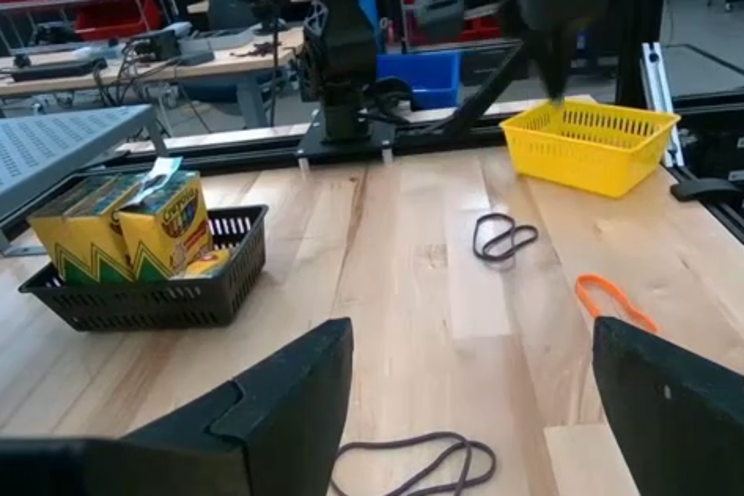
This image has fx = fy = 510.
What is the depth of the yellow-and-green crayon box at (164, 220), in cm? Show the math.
Real size ≈ 6.1 cm
Edges: (156, 190), (178, 272)
Size in pixels = √((178 − 156)² + (272 − 190)²) = 85 px
Distance = focal length × real size ÷ size in pixels = 510 × 6.1 ÷ 85 = 36.6 cm
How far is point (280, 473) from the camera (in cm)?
6.9
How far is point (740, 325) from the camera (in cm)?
33.4
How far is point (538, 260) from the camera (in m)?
0.42
